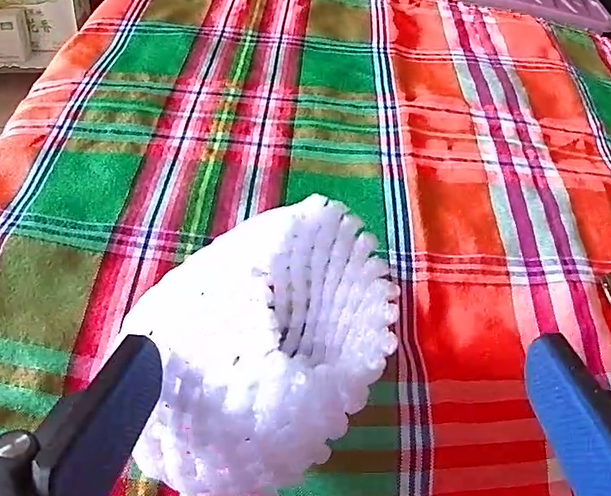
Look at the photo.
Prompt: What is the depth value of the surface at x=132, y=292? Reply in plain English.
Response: From the lens, the surface at x=132, y=292 is about 17.5 centimetres away.

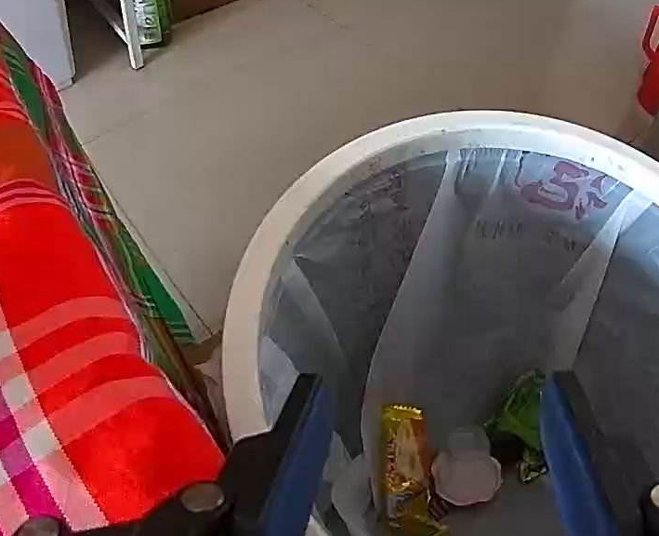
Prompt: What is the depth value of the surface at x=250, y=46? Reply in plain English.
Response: From the lens, the surface at x=250, y=46 is about 108.3 centimetres away.

